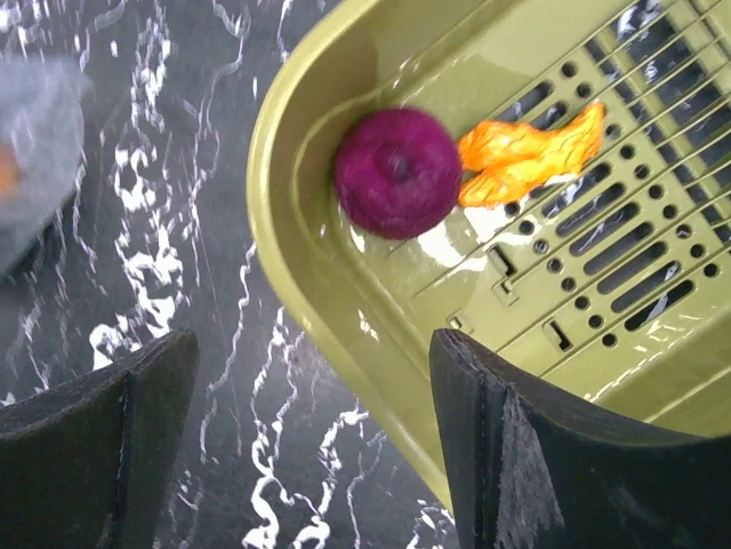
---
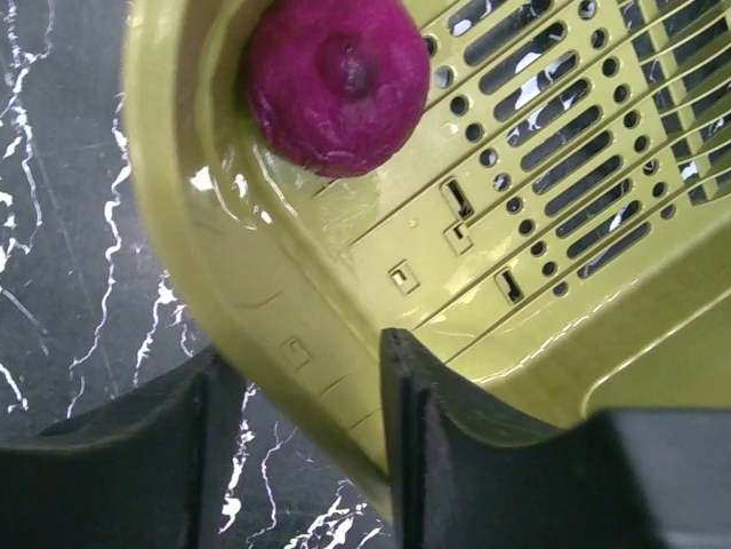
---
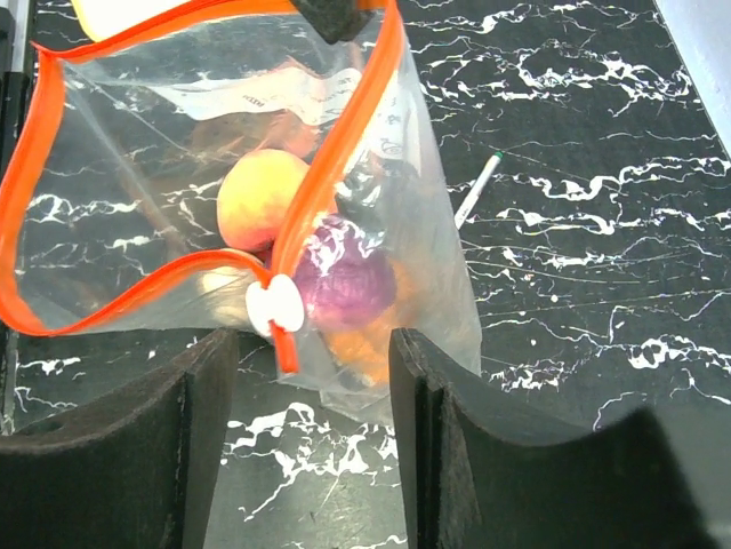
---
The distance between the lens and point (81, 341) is 36 centimetres.
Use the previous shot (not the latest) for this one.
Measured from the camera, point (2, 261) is 24 centimetres away.
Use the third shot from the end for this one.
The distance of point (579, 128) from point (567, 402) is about 26 centimetres.
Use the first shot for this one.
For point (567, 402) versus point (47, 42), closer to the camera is point (567, 402).
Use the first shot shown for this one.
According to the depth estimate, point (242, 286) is 35 centimetres from the camera.
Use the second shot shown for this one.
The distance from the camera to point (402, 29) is 18 centimetres.
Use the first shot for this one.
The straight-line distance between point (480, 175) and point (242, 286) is 18 centimetres.
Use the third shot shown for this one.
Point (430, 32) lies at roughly 54 centimetres from the camera.
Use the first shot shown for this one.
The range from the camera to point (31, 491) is 6 centimetres.
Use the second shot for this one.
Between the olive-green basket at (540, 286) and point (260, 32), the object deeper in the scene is the olive-green basket at (540, 286).
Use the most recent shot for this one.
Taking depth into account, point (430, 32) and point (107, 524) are 57 centimetres apart.
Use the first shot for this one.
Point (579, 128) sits 30 centimetres from the camera.
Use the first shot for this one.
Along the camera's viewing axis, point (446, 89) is 32 centimetres out.
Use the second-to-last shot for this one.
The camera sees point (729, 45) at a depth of 27 centimetres.
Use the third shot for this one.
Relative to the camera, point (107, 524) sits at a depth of 6 centimetres.
